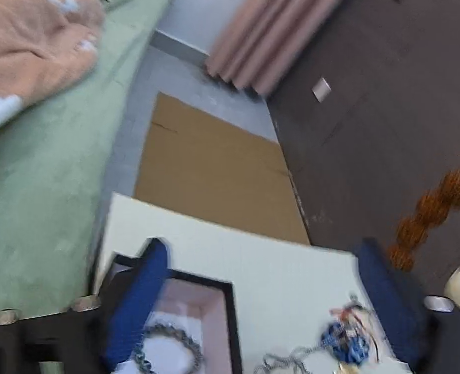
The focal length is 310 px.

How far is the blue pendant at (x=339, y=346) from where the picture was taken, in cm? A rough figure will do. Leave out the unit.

32

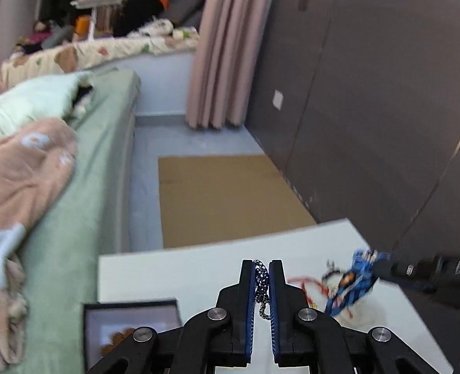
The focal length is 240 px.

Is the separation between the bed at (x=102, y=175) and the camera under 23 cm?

no

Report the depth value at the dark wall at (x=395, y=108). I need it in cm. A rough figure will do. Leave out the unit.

61

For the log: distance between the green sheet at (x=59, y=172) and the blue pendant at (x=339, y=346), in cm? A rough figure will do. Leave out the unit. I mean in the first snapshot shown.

37

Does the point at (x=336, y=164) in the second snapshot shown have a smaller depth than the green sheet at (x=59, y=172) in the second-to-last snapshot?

no

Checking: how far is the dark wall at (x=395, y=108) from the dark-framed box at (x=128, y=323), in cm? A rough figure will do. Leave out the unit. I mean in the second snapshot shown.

85

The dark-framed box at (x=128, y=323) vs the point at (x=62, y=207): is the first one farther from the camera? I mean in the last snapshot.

no

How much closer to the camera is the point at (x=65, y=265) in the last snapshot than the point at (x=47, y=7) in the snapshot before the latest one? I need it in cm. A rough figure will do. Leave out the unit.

7

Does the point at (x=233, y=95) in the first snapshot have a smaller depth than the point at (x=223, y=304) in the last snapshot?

no

